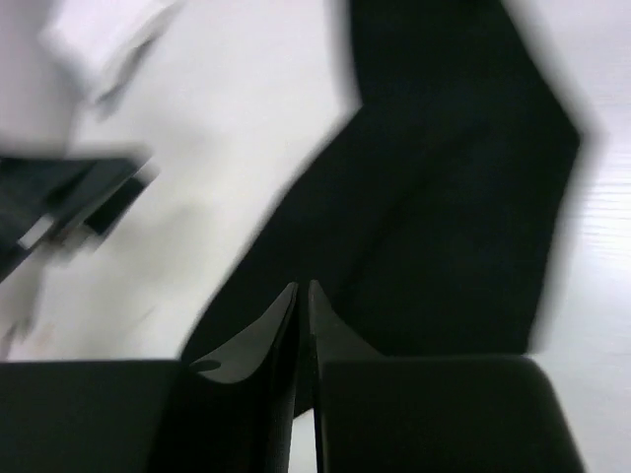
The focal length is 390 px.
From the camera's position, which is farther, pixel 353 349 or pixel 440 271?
pixel 440 271

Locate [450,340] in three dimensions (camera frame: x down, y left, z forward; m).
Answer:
(0.066, -0.087, 0.252)

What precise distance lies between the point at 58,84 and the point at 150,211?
374mm

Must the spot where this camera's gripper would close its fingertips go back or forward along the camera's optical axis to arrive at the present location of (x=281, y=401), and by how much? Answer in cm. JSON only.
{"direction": "back", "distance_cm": 5.5}

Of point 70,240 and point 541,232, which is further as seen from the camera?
point 70,240

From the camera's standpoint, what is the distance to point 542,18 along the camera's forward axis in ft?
0.814

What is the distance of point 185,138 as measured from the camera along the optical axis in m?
0.436

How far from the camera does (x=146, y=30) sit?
0.501 m

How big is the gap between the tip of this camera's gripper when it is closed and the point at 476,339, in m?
0.149

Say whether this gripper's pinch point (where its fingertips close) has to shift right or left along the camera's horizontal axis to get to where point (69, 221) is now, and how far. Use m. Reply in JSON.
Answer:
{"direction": "left", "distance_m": 0.169}

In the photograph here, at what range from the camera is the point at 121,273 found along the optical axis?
46.8 cm

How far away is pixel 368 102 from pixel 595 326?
0.215 m

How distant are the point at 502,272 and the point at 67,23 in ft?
1.975

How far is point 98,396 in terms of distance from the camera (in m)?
0.032

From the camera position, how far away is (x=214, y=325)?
371 mm

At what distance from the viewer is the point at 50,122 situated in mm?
636

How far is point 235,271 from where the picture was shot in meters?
0.365

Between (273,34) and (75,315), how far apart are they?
17.22 inches

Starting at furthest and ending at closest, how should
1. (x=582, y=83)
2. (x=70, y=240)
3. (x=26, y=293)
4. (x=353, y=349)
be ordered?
(x=26, y=293), (x=70, y=240), (x=582, y=83), (x=353, y=349)

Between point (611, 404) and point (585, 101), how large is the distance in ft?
0.567

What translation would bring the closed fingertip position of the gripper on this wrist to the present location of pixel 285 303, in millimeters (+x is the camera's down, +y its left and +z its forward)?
(0, 5, -28)

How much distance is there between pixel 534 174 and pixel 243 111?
27.4 cm

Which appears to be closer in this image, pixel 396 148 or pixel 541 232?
pixel 541 232

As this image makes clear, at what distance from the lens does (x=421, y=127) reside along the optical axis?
10.80 inches

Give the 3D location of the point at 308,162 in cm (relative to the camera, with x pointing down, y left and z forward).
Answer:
(-6.7, 0.8, 33.5)

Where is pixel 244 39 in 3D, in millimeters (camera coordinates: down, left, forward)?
(-211, 77, 405)

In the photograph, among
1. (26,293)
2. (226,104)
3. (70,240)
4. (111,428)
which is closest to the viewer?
(111,428)
